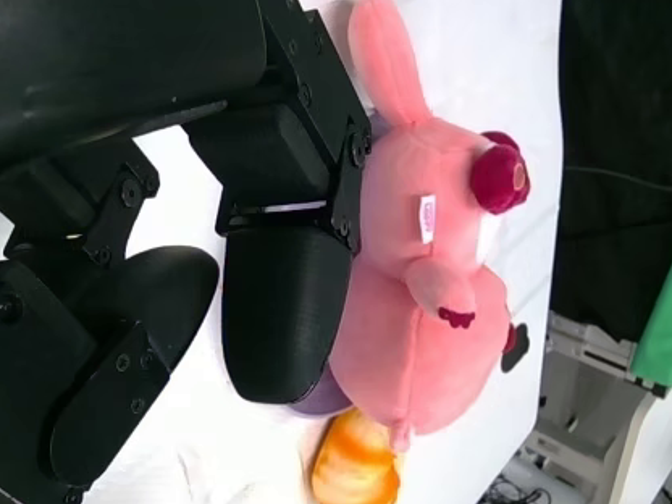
**depth from camera for the spot at (564, 71)
(in metres) Leave out the unit.**
0.890

**In three-dimensional space, how far apart are the spot at (624, 256) and the spot at (243, 151)? (in metres) Leave out the unit.**
0.972

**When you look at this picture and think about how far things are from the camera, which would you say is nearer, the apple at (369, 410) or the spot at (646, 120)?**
not visible

